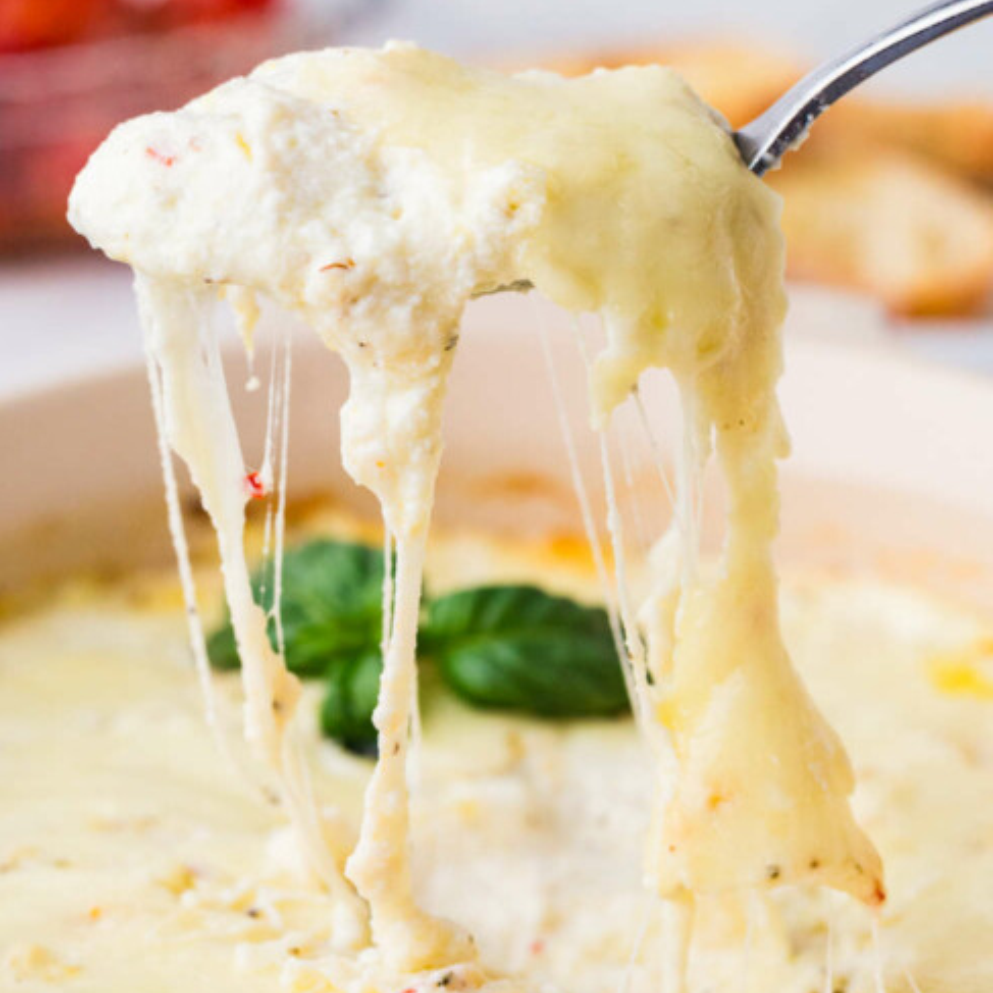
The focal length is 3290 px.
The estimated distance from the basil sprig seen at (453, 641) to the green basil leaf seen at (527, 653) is 14 mm.
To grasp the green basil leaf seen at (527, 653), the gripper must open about 18 mm.
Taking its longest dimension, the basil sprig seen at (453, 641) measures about 59 mm.
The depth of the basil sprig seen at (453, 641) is 477 mm.
